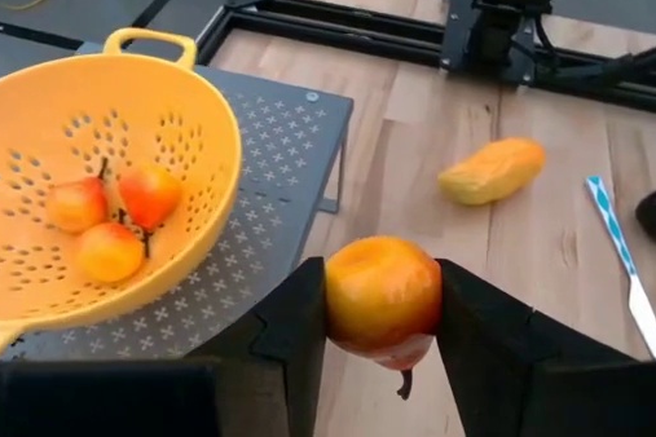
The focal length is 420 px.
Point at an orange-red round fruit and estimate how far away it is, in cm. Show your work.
Pixel: (383, 287)
Endpoints: (328, 303), (440, 303)
Span in pixels = 440 - 328 = 112 px
Physical span ≈ 2.4 cm
Distance = focal length × physical span / span in pixels = 420 × 2.4 / 112 = 9.0 cm
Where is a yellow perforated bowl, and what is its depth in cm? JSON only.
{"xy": [124, 107], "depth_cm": 24.5}
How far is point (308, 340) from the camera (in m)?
0.077
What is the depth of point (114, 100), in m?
0.241
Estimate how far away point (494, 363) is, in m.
0.069
